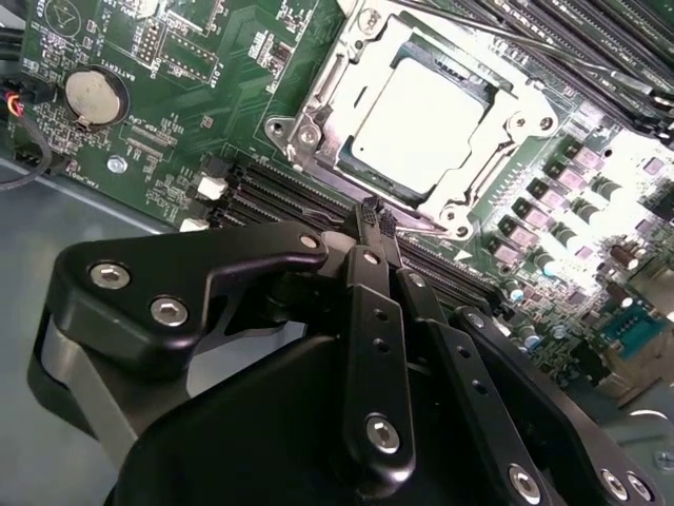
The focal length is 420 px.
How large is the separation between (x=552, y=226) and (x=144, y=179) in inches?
7.21

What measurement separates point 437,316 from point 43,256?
0.177m

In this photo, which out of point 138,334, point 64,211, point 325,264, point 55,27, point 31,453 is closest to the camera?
point 138,334

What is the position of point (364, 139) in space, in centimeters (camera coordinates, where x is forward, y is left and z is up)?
(16.3, -1.2, 4.3)

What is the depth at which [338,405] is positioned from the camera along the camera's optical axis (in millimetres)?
68

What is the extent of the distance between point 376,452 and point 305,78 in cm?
13.8

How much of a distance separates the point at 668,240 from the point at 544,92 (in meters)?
0.100

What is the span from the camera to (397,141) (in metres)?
0.164

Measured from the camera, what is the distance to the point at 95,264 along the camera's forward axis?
7.3 cm

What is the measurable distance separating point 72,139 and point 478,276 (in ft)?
0.626

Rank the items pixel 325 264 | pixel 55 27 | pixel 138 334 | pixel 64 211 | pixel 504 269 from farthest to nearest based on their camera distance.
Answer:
pixel 504 269 → pixel 64 211 → pixel 55 27 → pixel 325 264 → pixel 138 334

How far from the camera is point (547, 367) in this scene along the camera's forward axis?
0.232m

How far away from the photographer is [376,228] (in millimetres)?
146

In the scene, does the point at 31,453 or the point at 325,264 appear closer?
the point at 325,264

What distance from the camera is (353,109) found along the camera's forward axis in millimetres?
158

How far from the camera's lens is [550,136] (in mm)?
171

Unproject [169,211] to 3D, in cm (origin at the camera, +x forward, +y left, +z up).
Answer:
(18.6, 7.4, 1.7)

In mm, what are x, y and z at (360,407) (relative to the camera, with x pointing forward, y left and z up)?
(67, -4, -25)

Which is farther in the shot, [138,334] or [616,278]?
[616,278]

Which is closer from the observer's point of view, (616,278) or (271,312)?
(271,312)

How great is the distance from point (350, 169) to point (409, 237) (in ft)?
0.142

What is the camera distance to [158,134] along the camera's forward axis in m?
0.169

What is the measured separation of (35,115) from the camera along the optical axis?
0.543ft
